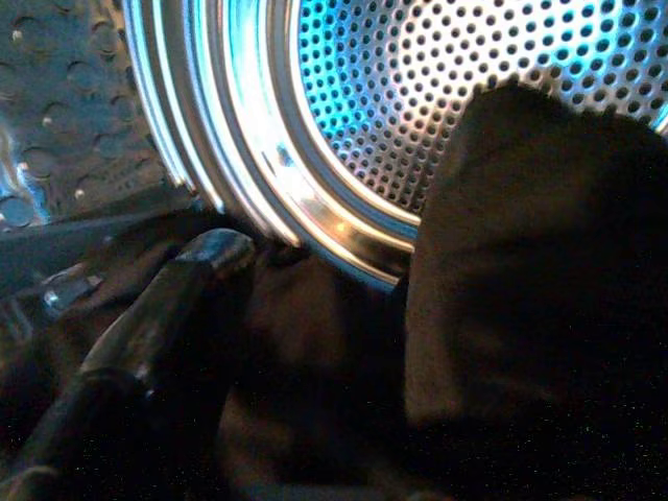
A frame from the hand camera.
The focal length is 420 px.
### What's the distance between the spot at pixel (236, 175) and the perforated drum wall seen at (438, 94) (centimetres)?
Approximately 21.7 cm

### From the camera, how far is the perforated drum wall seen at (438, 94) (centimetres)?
Approximately 39.4 cm

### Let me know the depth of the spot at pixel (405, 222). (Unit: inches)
Approximately 17.0 in

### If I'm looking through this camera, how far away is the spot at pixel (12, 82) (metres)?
Approximately 0.308 m

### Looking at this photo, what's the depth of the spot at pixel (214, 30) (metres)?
Approximately 0.399 m

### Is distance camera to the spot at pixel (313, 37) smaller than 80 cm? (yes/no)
Yes

